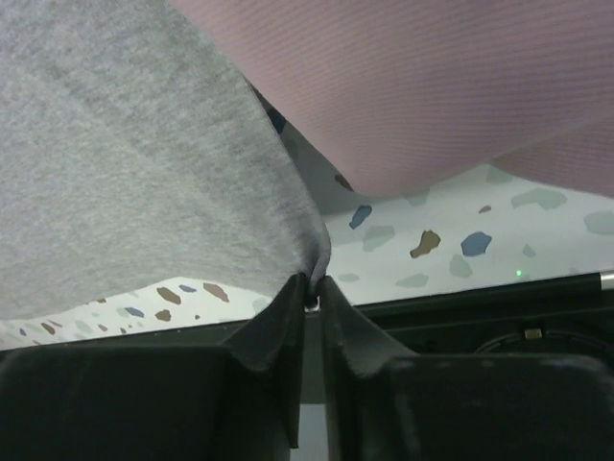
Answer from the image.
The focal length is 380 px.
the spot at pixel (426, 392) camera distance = 4.0 cm
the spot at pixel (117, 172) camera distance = 18.0 cm
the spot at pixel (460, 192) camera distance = 15.4 cm
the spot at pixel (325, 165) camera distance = 16.0 cm
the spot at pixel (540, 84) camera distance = 8.0 cm
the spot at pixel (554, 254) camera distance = 16.4 cm
